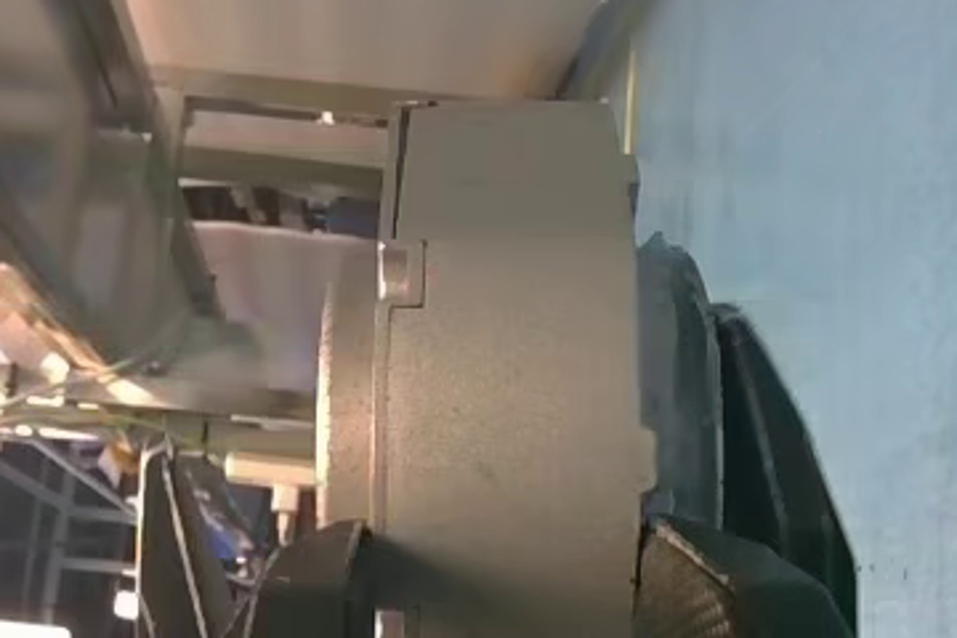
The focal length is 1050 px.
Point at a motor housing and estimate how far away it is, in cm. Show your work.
Position in the image: (519, 461)
Edges: (317, 459), (655, 459)
Apparent size = 655 - 317 = 338 px
True size ≈ 3.3 cm
Distance = focal length · true size / apparent size = 1050 · 3.3 / 338 = 10.3 cm
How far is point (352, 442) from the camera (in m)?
0.106
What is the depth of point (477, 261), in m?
0.105
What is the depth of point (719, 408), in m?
0.117
